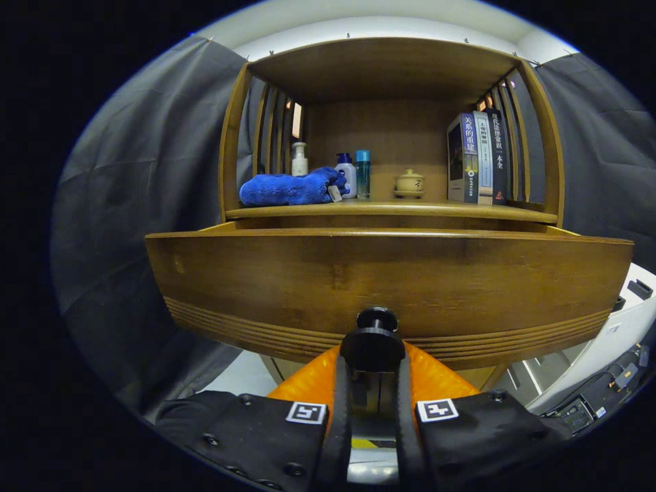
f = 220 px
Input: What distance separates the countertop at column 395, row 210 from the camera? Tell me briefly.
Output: Estimated at 0.289 metres.
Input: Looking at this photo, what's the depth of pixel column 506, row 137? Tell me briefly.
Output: Roughly 0.319 metres.
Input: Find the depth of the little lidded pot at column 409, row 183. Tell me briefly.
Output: Approximately 0.515 metres.
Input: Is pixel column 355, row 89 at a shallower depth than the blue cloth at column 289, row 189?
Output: no
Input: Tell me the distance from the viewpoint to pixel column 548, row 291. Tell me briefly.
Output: Its depth is about 0.105 metres.
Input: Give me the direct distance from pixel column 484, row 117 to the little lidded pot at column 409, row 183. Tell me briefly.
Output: It comes to 0.280 metres.
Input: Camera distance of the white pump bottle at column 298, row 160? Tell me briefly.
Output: The depth is 0.577 metres.
